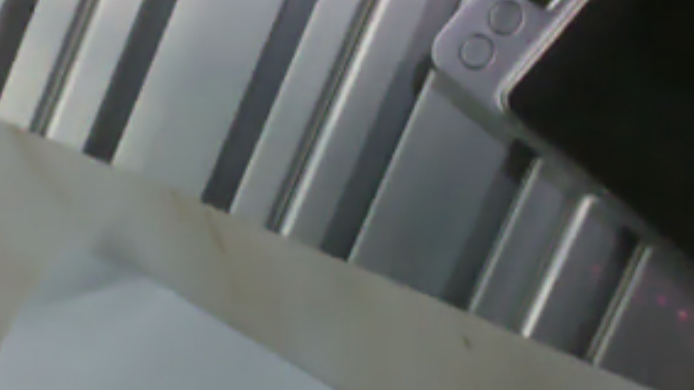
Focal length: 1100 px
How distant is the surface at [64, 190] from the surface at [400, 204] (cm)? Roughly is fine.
Roughly 10 centimetres.
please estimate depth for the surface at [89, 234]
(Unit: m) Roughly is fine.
Looks like 0.34 metres.
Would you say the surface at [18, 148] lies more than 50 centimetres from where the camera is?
No.
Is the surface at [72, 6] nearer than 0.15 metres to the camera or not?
No.
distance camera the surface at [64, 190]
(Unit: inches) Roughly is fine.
13 inches or so.
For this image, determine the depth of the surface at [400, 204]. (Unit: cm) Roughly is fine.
Its depth is about 35 centimetres.
